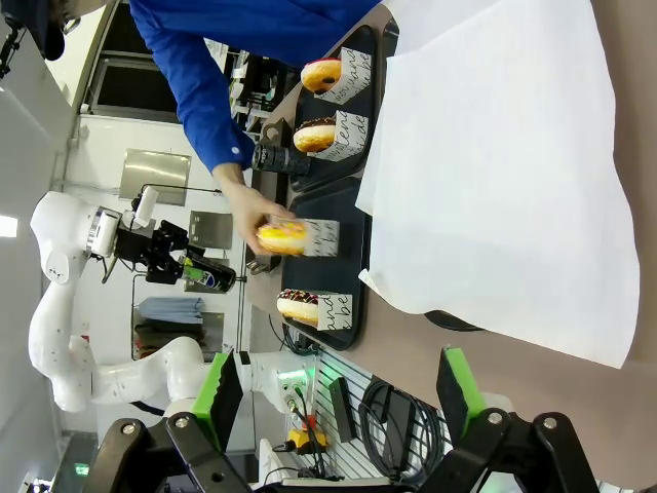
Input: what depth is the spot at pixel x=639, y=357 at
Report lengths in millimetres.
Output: 181 millimetres
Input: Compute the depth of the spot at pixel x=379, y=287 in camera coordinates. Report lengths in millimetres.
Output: 412 millimetres
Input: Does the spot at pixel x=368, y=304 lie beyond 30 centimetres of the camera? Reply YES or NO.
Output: YES
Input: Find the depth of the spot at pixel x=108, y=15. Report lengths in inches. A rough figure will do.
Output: 124 inches
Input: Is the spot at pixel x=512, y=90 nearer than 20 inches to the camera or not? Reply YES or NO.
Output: YES
